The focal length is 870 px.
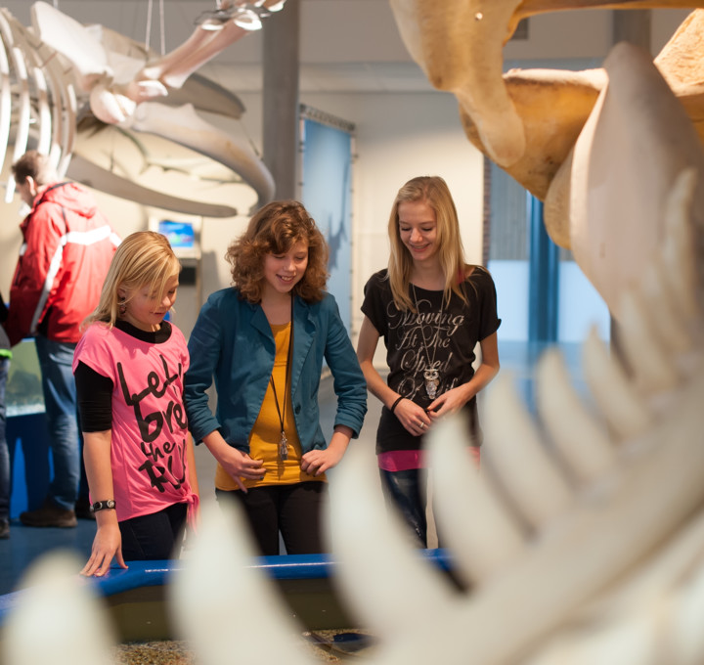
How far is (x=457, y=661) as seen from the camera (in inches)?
13.8

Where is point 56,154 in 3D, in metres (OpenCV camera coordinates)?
(-1.43, -0.86, 4.19)

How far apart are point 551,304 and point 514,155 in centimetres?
1178

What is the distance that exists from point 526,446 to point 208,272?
727 cm

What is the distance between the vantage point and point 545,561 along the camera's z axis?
15.0 inches

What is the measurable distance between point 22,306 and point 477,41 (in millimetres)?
2937

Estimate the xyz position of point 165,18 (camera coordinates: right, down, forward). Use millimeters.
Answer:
(-1427, -2408, 6637)

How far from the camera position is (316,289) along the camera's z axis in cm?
210

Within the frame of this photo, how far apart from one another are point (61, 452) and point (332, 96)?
19.8 feet

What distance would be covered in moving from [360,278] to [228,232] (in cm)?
169

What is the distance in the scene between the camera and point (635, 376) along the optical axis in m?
0.65

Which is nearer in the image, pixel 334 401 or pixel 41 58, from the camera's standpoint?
pixel 41 58

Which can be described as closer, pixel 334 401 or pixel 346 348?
pixel 346 348

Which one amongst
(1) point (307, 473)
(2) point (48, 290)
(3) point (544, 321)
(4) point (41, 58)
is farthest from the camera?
(3) point (544, 321)

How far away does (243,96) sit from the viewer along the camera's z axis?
7.41m

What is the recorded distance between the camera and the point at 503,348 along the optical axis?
11.6 metres

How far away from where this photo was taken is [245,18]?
3.56 meters

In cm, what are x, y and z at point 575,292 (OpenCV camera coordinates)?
(328, -58, 1273)

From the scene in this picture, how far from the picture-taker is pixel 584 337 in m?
0.73

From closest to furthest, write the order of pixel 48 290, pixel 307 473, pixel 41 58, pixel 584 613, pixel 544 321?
pixel 584 613, pixel 307 473, pixel 48 290, pixel 41 58, pixel 544 321

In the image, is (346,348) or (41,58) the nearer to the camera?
(346,348)

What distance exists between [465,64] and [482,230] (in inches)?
311

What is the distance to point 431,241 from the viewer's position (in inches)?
84.7
